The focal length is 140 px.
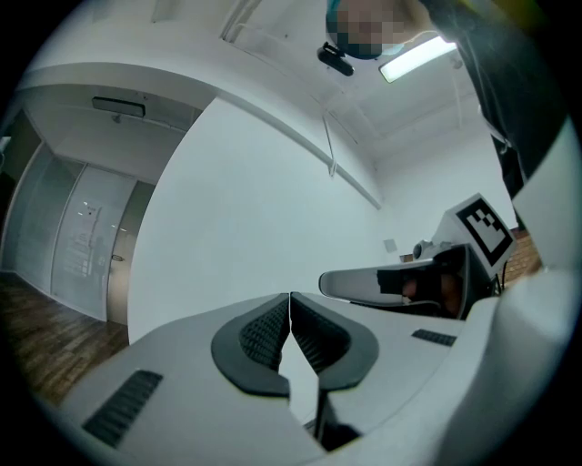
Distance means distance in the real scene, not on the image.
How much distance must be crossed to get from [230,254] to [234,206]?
0.636ft

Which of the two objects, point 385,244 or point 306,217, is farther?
point 385,244

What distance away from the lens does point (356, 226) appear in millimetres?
1162

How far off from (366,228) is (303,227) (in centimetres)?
91.3

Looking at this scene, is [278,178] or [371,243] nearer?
[278,178]

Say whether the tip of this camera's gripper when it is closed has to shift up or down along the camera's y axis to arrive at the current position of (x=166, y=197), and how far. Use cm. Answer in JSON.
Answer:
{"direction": "up", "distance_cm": 16.1}

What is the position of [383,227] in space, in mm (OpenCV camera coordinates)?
(1335, -25, 1718)

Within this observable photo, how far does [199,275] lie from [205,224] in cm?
17.7

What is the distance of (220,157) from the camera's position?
0.540m

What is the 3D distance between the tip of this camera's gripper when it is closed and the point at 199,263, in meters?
0.427

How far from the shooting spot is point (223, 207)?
502mm

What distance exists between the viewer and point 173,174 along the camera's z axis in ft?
1.326

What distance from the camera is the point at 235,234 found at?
50.7 centimetres

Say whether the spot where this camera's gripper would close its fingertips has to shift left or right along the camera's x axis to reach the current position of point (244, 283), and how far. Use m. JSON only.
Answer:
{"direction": "left", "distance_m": 0.172}

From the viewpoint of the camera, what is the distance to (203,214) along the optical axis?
17.70 inches

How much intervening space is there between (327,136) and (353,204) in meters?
0.742

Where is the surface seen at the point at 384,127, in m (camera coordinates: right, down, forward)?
(1.450, -1.537, 1.553)

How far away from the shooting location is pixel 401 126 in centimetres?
142.5

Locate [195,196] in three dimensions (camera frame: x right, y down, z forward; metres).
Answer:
(-0.344, -0.121, 0.445)

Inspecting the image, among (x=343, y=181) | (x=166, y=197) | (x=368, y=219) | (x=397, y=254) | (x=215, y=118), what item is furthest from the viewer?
(x=397, y=254)

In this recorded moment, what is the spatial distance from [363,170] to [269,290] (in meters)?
1.838

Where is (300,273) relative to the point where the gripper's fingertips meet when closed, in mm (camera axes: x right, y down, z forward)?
(48, 161, 527)

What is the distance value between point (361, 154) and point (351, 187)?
1023mm

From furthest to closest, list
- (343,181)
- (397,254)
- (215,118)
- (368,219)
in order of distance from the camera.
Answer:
(397,254), (368,219), (343,181), (215,118)

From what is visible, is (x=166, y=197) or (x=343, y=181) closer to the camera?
(x=166, y=197)

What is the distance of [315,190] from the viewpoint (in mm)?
904

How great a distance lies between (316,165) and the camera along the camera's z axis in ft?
3.355
